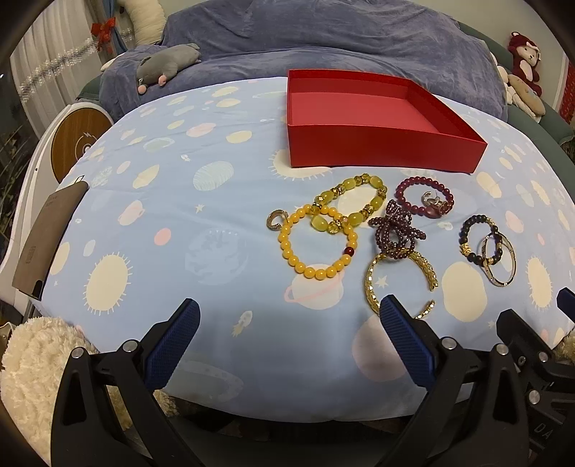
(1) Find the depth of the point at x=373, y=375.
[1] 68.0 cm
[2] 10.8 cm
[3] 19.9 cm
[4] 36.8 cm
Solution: [2] 10.8 cm
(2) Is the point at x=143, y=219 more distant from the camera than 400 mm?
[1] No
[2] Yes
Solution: [1] No
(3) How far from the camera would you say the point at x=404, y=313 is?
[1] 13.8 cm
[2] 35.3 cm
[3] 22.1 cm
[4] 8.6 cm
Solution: [4] 8.6 cm
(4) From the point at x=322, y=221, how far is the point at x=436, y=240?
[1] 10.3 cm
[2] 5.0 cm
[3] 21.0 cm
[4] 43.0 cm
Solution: [1] 10.3 cm
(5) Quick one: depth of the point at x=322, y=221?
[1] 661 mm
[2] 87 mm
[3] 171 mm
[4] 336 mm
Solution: [3] 171 mm
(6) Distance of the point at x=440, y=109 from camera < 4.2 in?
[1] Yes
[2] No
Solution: [2] No
